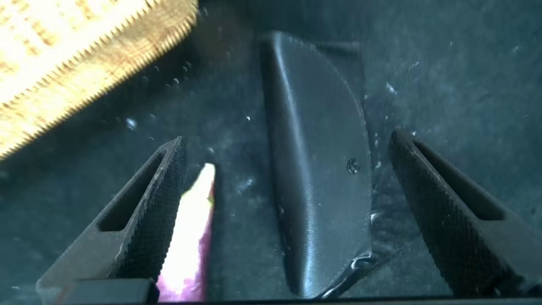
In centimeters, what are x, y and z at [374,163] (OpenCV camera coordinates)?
(8.4, 0.9, 21.1)

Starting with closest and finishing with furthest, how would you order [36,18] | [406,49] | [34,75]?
1. [34,75]
2. [36,18]
3. [406,49]

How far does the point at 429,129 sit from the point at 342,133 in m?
0.089

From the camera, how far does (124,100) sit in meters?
0.184

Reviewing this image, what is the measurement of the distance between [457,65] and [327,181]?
142mm

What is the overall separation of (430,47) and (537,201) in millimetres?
165

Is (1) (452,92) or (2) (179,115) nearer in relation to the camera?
(2) (179,115)

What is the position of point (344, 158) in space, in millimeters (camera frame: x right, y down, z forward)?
(50, 4, 175)

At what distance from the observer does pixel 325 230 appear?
0.177 m

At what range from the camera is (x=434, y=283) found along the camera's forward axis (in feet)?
0.763

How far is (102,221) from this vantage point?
3.03 inches

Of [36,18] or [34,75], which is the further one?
[36,18]

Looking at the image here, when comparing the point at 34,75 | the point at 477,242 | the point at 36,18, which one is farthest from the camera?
the point at 36,18

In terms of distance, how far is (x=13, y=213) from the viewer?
0.611ft

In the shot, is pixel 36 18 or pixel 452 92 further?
pixel 452 92

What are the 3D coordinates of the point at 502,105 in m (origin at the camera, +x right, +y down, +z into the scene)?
(0.190, -0.037, 0.217)

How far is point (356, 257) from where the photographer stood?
0.712ft

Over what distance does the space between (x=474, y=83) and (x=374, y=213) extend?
0.420ft

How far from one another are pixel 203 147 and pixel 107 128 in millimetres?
65

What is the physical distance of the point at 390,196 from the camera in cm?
21.6

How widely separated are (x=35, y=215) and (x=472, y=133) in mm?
333

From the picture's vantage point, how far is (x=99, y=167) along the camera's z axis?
0.188 meters

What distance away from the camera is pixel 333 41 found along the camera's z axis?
195 mm
